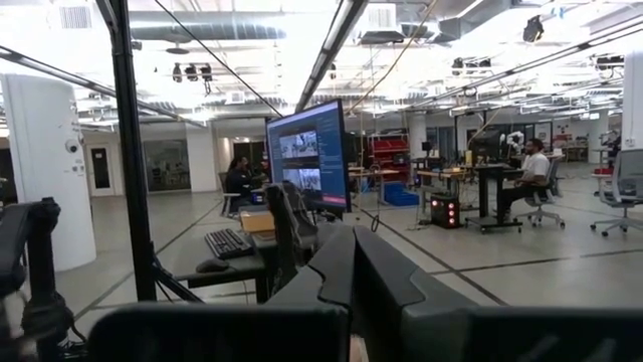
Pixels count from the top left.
Input: Guess how far the spot at <464, 248> is from the lens. (Unit: metres)
Output: Roughly 4.08 m
Input: Depth to the spot at <111, 265>, please. (Unit: metres)
Output: Roughly 3.97 m
Input: Between the spot at <383, 282> and the spot at <577, 79>, what's the distance in metres?
Output: Roughly 7.07 m
Input: What depth does the camera see the spot at <465, 161> at in metres?
Output: Roughly 5.06 m
Input: Is distance camera to the spot at <383, 282> smaller than 0.05 m? Answer yes or no.
Output: No
